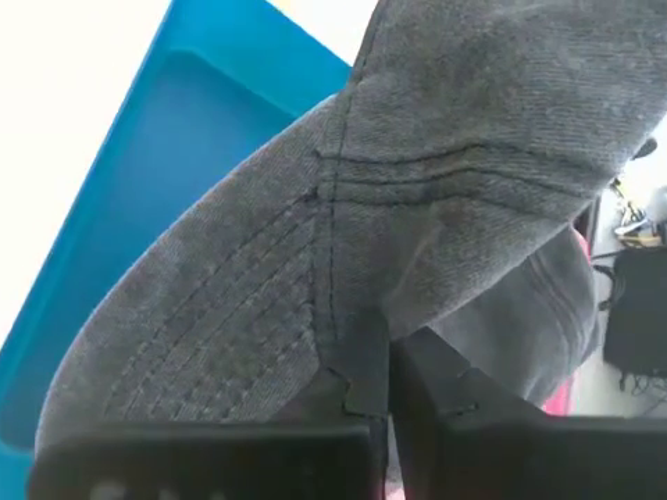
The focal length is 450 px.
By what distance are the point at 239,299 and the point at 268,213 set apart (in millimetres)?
21

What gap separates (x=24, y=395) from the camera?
21.6cm

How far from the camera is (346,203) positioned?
103 mm

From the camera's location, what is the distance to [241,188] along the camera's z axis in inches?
4.17

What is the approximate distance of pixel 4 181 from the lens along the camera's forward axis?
22.1cm

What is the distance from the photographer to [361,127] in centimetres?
10.4

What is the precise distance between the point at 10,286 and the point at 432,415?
9.07 inches

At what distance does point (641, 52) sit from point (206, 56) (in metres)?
0.24

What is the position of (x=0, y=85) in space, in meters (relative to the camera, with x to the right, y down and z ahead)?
(-0.162, -0.080, 0.222)

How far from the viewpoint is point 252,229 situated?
0.10 metres

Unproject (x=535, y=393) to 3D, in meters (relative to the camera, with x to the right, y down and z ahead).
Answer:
(0.066, 0.047, 0.145)

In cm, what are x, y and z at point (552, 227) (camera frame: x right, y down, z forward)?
(4.9, -0.5, 9.8)

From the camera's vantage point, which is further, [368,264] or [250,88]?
[250,88]

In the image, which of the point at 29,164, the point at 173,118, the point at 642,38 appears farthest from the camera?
the point at 173,118

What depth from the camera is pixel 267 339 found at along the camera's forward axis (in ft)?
0.34

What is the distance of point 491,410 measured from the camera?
0.197 feet

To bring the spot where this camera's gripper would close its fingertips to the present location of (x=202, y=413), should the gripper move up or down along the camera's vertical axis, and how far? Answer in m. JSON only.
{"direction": "down", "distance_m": 0.019}

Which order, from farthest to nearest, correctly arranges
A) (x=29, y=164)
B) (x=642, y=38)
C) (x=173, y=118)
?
(x=173, y=118)
(x=29, y=164)
(x=642, y=38)

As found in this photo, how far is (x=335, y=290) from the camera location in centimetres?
10.4

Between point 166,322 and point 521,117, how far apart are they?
3.61 inches

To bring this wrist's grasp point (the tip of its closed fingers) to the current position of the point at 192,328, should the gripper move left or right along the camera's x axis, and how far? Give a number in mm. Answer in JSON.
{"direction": "left", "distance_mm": 46}

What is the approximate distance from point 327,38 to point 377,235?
0.27 meters

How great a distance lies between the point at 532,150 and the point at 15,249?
0.24m

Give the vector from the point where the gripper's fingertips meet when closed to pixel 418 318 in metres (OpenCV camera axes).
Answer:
(0.006, -0.004, -0.009)

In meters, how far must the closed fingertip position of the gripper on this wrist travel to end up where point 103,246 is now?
0.19

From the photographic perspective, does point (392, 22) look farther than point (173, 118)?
No
